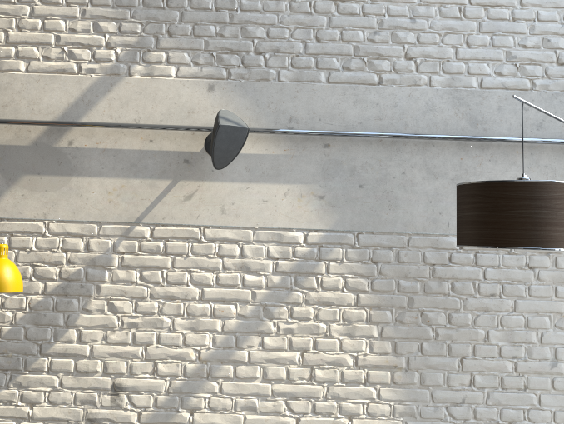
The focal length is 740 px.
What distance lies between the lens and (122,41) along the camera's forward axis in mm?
3879

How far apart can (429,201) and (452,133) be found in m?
0.38

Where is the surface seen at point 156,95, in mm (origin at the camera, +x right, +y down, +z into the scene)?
(-670, -622, 3880)

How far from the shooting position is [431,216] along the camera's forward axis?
3943mm

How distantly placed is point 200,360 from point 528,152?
6.70ft

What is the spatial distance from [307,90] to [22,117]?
1.53 m

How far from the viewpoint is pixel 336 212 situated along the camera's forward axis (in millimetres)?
3914

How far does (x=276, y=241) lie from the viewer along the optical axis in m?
3.89

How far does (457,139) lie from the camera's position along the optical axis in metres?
3.91

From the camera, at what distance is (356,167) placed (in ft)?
12.9

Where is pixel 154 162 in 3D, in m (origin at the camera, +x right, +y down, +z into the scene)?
(-0.68, -0.26, 3.87)

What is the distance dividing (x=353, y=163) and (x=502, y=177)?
79 cm

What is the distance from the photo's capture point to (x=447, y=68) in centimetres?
398

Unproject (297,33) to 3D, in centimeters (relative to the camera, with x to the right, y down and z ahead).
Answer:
(9, -96, 394)

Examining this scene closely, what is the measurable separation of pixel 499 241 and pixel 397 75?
1302 millimetres

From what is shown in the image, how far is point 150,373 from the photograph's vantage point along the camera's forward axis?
3838 millimetres

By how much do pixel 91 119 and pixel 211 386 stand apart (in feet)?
4.99

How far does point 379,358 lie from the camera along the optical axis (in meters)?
3.90
